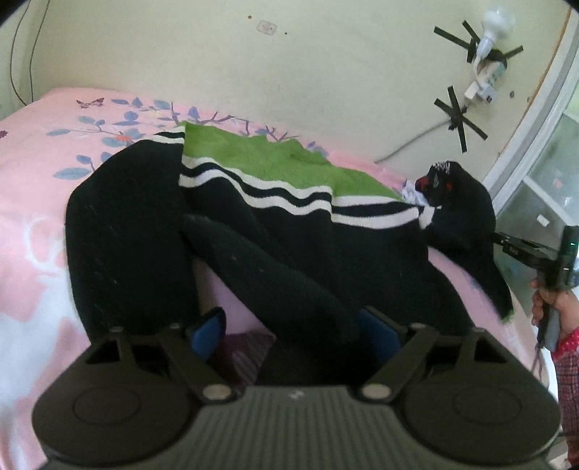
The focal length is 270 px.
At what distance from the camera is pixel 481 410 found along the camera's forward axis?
1.75 inches

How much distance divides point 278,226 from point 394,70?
46.7cm

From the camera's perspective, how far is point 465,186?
46.9 cm

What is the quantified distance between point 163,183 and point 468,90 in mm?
684

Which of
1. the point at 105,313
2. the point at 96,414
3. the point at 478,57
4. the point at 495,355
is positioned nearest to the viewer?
the point at 96,414

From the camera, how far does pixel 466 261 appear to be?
42.7 cm

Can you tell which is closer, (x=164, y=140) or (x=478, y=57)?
(x=164, y=140)

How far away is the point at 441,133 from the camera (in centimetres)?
58.2

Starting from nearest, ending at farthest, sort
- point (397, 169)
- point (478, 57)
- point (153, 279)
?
point (153, 279) < point (478, 57) < point (397, 169)

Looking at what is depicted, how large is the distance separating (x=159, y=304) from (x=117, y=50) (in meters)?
0.511

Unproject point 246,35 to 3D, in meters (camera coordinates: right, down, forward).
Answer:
(-0.088, -0.385, 0.376)

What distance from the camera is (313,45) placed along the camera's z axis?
16.10 inches

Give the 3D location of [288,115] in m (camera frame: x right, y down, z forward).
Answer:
(-0.013, -0.271, 0.511)

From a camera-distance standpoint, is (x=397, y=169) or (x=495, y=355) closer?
(x=495, y=355)

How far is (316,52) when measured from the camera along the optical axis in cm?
42.0

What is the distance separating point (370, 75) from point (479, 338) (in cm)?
55.8

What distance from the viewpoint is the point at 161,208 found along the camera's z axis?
0.197m

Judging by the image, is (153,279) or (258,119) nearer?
(153,279)

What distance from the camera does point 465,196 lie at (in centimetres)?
46.5

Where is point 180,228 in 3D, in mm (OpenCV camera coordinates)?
(-86, -13, 190)

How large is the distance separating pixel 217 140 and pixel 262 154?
0.227 ft

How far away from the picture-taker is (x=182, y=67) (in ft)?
1.291

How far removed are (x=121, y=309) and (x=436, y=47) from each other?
698 mm
